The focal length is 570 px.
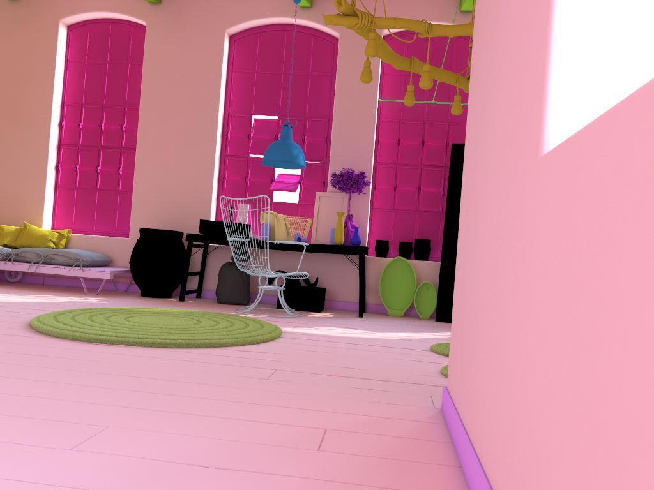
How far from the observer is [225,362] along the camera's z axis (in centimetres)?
335

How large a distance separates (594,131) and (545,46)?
448 mm

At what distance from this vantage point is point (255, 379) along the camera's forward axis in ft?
9.73

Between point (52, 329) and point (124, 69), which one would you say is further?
point (124, 69)

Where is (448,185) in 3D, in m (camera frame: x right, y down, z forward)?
(1.49, -0.81, 6.95)

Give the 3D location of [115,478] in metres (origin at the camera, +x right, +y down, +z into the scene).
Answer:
(-0.60, 0.64, 1.60)

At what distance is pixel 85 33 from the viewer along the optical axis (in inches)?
309

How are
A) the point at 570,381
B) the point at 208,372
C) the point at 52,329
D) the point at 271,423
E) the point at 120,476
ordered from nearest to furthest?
the point at 570,381 → the point at 120,476 → the point at 271,423 → the point at 208,372 → the point at 52,329

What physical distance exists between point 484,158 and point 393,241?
17.6 feet

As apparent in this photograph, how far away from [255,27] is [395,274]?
3784mm

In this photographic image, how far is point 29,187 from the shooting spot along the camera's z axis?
7.67 metres

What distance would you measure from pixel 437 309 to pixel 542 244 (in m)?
5.65

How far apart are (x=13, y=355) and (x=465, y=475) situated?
98.4 inches

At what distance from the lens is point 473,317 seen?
1.97m

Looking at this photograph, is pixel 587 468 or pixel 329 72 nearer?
pixel 587 468

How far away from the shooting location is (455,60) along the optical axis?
7.30m

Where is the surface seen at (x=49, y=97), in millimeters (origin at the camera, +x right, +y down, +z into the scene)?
(-3757, -2082, 7668)

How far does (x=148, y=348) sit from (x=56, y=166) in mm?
5307

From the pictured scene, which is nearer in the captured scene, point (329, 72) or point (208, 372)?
point (208, 372)

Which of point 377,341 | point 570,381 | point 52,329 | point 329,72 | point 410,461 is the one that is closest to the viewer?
point 570,381

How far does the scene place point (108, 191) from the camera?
778cm

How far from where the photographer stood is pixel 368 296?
715cm

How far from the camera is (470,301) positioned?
6.81ft
